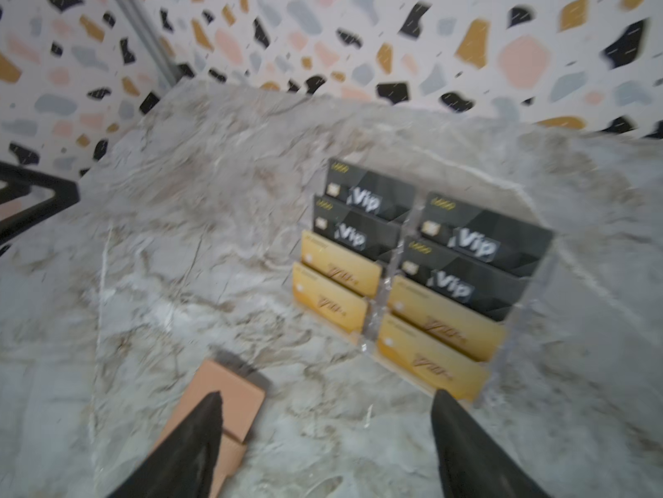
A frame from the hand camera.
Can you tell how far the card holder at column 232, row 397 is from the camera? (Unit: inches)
10.3 inches

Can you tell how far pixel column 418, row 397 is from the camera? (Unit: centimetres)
24.8 centimetres

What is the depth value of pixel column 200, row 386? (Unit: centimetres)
27.3 centimetres

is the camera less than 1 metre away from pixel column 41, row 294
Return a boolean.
true

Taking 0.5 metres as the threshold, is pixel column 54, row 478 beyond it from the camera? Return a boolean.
false

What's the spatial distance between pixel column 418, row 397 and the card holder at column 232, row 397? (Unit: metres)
0.170 metres

